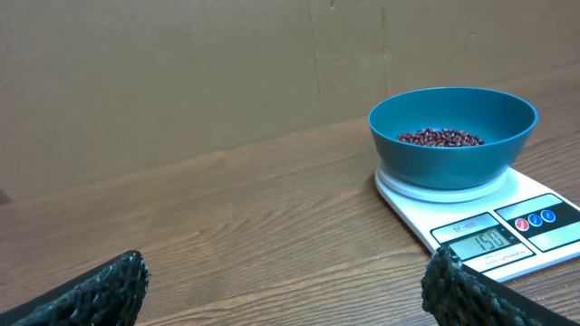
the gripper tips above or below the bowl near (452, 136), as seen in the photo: below
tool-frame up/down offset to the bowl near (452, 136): down: 0.06 m
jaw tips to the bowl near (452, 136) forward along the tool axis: 0.29 m
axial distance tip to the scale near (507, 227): 0.15 m
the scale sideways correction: right: 0.21 m
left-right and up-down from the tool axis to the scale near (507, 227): right: 0.21 m; down: 0.11 m
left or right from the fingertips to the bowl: right
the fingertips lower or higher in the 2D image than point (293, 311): higher
